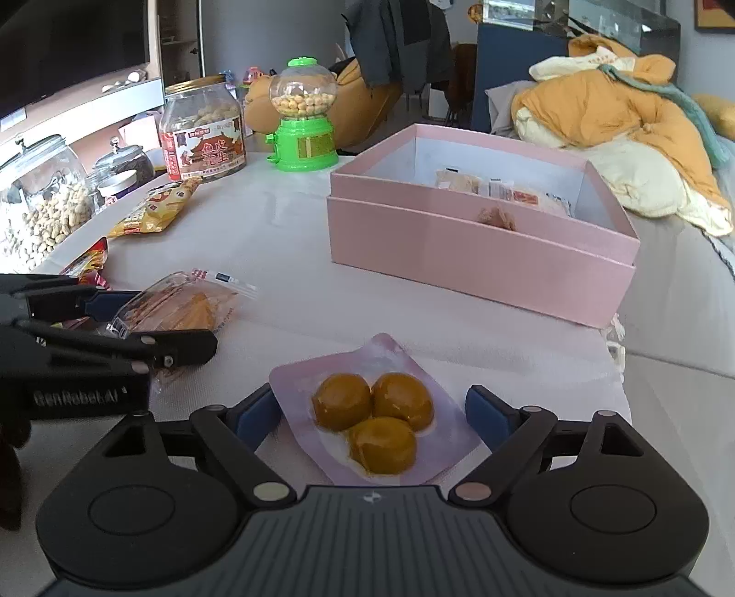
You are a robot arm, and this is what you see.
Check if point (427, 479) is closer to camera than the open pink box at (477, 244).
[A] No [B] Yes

B

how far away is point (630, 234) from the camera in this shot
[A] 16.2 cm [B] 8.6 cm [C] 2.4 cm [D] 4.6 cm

A

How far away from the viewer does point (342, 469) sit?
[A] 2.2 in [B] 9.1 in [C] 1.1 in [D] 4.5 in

D

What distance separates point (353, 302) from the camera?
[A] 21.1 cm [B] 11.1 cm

A

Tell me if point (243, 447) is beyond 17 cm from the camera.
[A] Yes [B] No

B

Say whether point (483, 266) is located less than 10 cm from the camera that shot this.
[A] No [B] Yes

A

